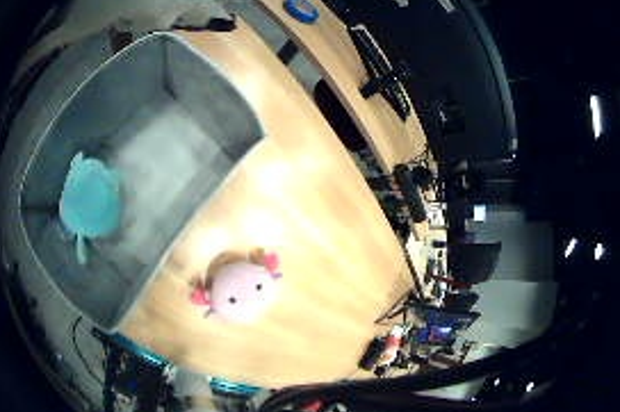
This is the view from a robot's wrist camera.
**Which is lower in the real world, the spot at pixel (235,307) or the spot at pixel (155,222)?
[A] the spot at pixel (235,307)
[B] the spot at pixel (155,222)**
B

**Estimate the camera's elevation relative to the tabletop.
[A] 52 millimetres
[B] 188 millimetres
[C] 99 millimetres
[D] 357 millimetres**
D

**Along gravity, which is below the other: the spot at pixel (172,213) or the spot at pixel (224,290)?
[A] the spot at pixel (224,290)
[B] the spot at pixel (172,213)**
B

